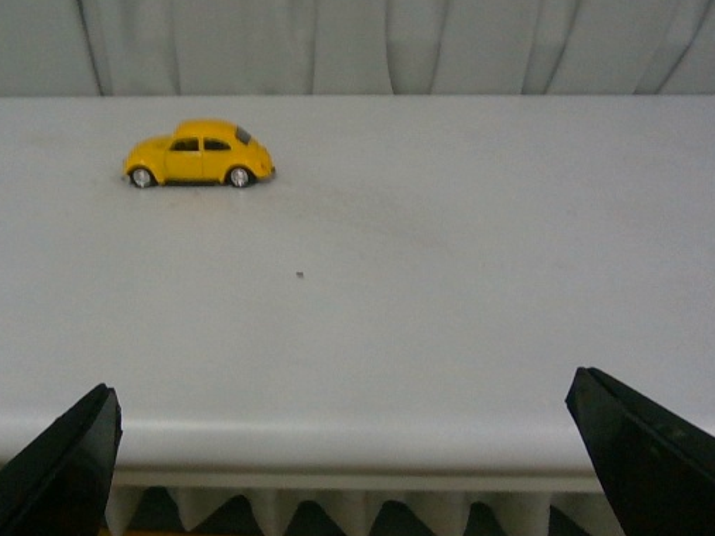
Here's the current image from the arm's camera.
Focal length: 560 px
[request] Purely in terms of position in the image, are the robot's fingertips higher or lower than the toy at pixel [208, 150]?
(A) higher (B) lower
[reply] B
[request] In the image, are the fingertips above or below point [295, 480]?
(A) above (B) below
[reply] A
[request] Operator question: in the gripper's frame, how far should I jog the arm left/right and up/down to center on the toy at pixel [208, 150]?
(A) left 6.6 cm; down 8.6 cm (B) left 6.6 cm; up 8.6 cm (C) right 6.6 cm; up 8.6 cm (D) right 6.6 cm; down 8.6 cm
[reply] A
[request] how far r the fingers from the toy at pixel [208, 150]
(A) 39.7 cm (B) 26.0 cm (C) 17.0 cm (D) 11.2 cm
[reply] A
